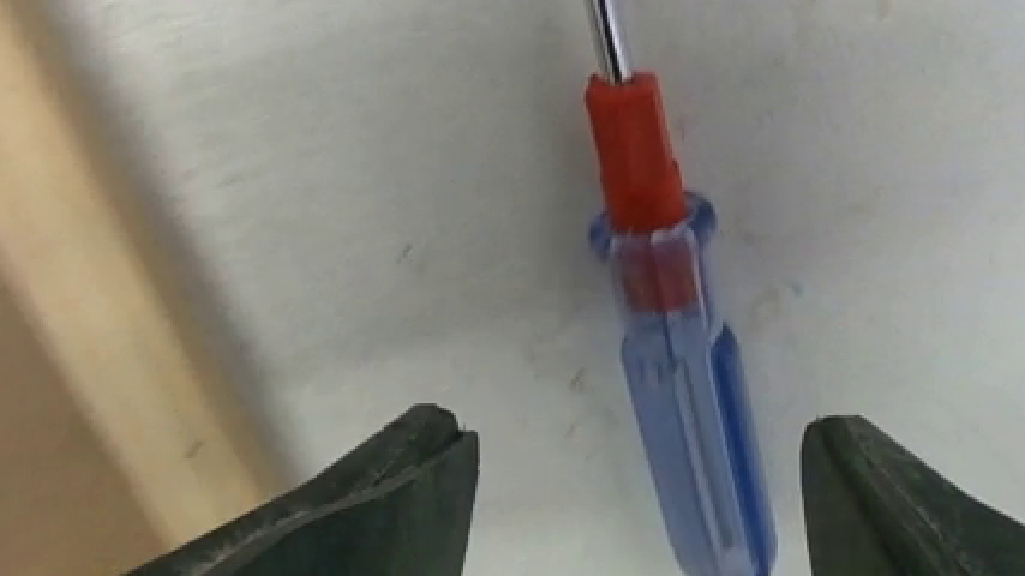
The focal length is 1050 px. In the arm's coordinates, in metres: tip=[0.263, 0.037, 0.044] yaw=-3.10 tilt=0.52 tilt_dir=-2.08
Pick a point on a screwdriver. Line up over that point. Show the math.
Screwdriver: pixel (658, 224)
Going straight down, the gripper lands at: (577, 317)
Error right in the image ≈ 0.011 m
Error up in the image ≈ 0.021 m
Image right, in the arm's axes = (cos(yaw), sin(yaw)) = (cos(-3.10), sin(-3.10)) = (-0.999, -0.042)
Image up, in the arm's axes = (-sin(yaw), cos(yaw)) = (0.042, -0.999)
Move = error right * image right + error up * image up = 0.011 * (-0.999, -0.042) + 0.021 * (0.042, -0.999) = (-0.010, -0.021) m
Target = tip + move = (0.263, 0.037) + (-0.010, -0.021) = (0.253, 0.016) m
Distance to move = sqrt((-0.010)^2 + (-0.021)^2) = 0.023 m
Lined up already (within 0.02 m)? 0.023 >= 0.02, so no
